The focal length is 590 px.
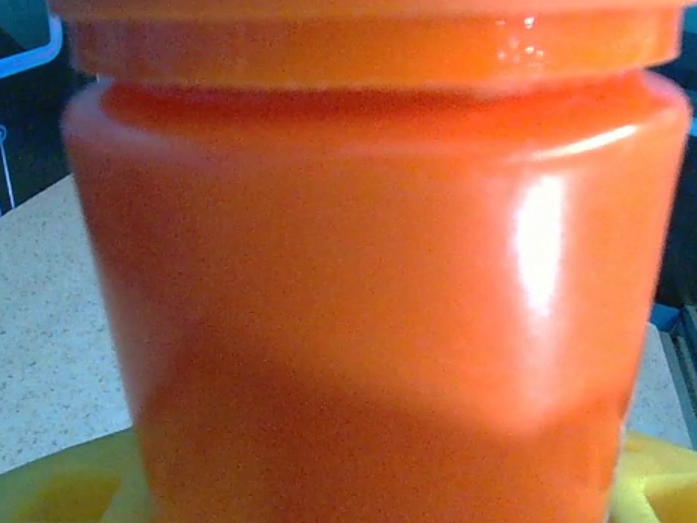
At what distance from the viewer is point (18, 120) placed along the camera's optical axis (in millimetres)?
598

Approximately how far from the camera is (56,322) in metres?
0.507

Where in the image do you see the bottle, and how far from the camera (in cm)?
[375, 324], 4.6 cm

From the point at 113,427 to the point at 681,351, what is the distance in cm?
56.8

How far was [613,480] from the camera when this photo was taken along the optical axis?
2.60 inches

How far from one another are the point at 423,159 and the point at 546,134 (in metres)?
0.010

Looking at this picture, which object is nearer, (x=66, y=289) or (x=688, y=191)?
(x=66, y=289)

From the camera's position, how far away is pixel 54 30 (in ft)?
1.987

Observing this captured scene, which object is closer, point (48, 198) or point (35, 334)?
point (35, 334)

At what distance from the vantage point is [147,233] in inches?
1.90

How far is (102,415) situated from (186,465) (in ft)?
1.405

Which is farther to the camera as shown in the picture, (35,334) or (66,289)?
(66,289)

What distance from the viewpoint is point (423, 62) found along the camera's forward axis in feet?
0.136

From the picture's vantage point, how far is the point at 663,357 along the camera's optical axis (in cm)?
59.1

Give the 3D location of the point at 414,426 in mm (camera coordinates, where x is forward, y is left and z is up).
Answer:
(49, -6, -14)

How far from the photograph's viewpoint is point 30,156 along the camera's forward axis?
2.069ft

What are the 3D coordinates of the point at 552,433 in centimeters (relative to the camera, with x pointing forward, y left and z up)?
(5.2, -1.8, -1.5)

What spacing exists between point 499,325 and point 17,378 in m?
0.494
